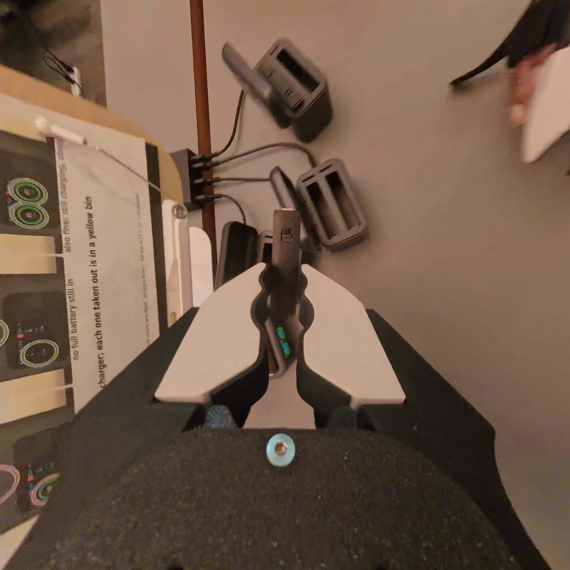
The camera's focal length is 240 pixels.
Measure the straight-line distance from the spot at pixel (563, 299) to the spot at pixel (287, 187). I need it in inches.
10.2 inches
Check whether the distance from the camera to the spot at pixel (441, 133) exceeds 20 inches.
No.
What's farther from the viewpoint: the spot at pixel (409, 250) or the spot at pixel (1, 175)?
I'd go with the spot at pixel (409, 250).
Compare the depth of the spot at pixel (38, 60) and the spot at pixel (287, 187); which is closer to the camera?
It looks like the spot at pixel (287, 187) is nearer.
